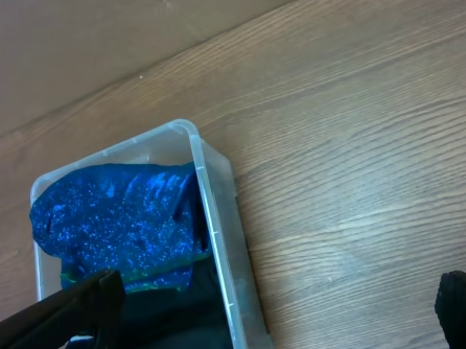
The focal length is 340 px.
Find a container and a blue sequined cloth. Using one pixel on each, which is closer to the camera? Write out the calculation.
Container: at (168, 145), depth ≈ 46.8 cm
Blue sequined cloth: at (117, 215), depth ≈ 41.6 cm
Comparison: 41.6 < 46.8
Answer: blue sequined cloth
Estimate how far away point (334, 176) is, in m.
0.50
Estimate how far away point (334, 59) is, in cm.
53.2
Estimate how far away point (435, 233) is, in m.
0.44
